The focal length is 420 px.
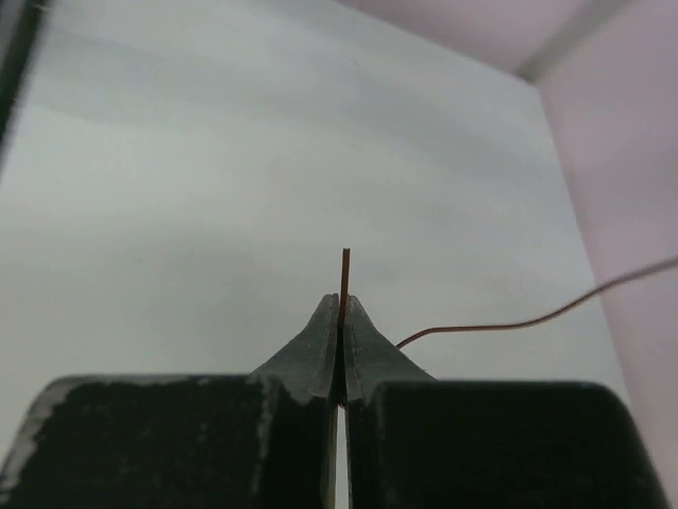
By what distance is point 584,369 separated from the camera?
1.717 ft

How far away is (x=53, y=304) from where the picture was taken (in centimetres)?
29.8

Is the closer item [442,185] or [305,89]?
[305,89]

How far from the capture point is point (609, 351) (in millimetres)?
559

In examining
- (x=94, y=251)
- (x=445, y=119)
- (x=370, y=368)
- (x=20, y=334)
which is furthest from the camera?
(x=445, y=119)

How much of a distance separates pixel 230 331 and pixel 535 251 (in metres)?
0.42

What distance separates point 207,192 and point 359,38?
0.34 m

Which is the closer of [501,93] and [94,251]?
[94,251]

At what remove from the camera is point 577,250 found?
2.003 ft

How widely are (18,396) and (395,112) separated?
0.48 metres

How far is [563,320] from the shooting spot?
1.768ft

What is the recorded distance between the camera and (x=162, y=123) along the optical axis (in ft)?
1.27

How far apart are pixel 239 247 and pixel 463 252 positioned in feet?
0.89

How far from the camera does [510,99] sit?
68.2cm

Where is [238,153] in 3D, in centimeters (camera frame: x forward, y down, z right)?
(41.4, -10.4, -10.5)

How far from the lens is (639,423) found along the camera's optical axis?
53.0 centimetres

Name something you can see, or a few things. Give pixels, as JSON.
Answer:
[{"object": "wire", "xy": [344, 270]}]

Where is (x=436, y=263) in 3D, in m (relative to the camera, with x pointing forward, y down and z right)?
(0.477, 0.007, 0.107)
